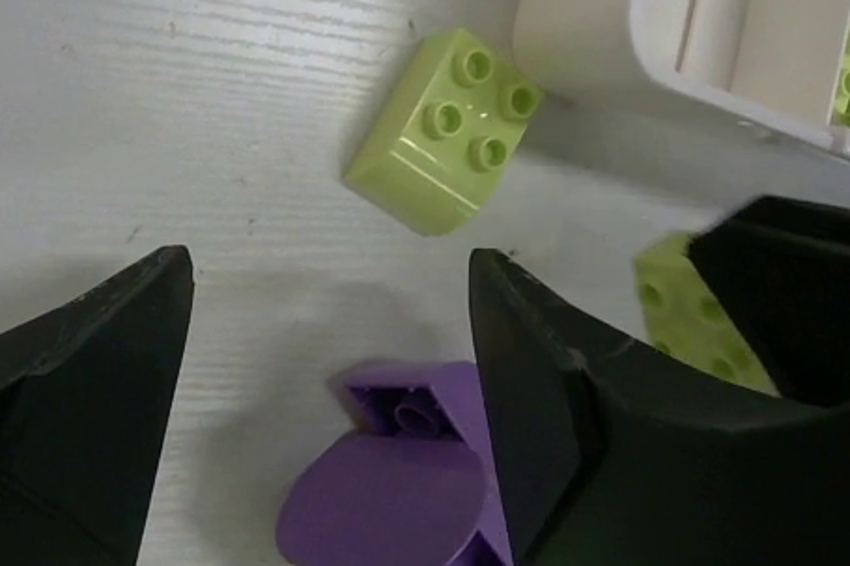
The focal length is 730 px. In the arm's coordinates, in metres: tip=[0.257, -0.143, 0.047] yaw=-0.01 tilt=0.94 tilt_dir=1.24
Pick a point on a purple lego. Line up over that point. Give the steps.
Purple lego: at (411, 492)
Going straight down, the gripper lands at: (279, 245)
Offset right in the image ~ 0.021 m
Offset up in the image ~ -0.054 m
Image right, in the arm's axes = (cos(yaw), sin(yaw)) = (cos(-0.01), sin(-0.01)) = (1.000, -0.010)
Image up, in the arm's axes = (-sin(yaw), cos(yaw)) = (0.010, 1.000)
Move = offset right * image right + offset up * image up = 0.021 * (1.000, -0.010) + (-0.054) * (0.010, 1.000) = (0.020, -0.054) m
Target = tip + move = (0.257, -0.143) + (0.020, -0.054) = (0.277, -0.197) m
Length of the move = sqrt(0.020**2 + (-0.054)**2) = 0.058 m
Lined up before the move (within 0.02 m)? 0.058 >= 0.02, so no
